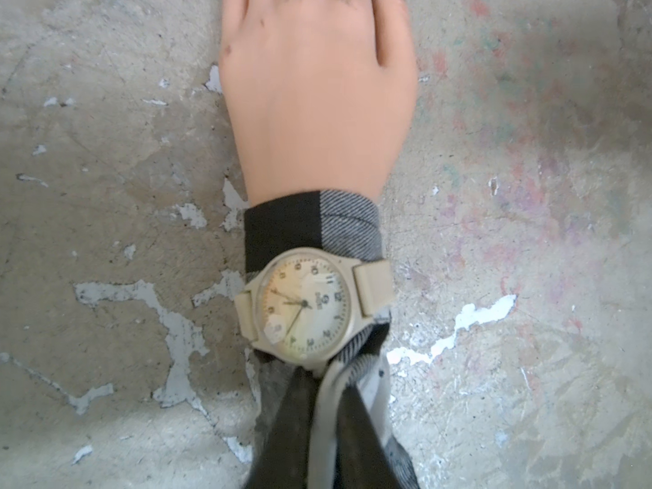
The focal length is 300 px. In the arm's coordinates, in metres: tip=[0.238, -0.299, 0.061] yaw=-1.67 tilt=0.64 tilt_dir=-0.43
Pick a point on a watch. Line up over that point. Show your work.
Watch: pixel (302, 307)
Spot straight below the gripper: (324, 385)
Gap right in the picture ≈ -0.007 m
Gap up in the picture ≈ 0.023 m
Picture right, in the arm's axes = (cos(yaw), sin(yaw)) = (cos(-1.67), sin(-1.67)) = (-0.099, -0.995)
Picture up, in the arm's axes = (-sin(yaw), cos(yaw)) = (0.995, -0.099)
Move = gap right × picture right + gap up × picture up = -0.007 × (-0.099, -0.995) + 0.023 × (0.995, -0.099) = (0.024, 0.005) m
New position = tip + move = (0.238, -0.299) + (0.024, 0.005) = (0.262, -0.294) m
Length of the move = √(0.024² + 0.005²) = 0.025 m
Lined up before moving (within 0.02 m)? 0.025 ≥ 0.02, so no
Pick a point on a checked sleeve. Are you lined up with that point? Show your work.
Checked sleeve: pixel (307, 225)
Spot straight below the gripper: (324, 385)
Gap right in the picture ≈ -0.006 m
Gap up in the picture ≈ 0.047 m
Picture right, in the arm's axes = (cos(yaw), sin(yaw)) = (cos(-1.67), sin(-1.67)) = (-0.099, -0.995)
Picture up, in the arm's axes = (-sin(yaw), cos(yaw)) = (0.995, -0.099)
Move = gap right × picture right + gap up × picture up = -0.006 × (-0.099, -0.995) + 0.047 × (0.995, -0.099) = (0.047, 0.001) m
New position = tip + move = (0.238, -0.299) + (0.047, 0.001) = (0.285, -0.298) m
Length of the move = √(0.047² + 0.001²) = 0.047 m
Lined up (within 0.02 m)? 0.047 ≥ 0.02, so no
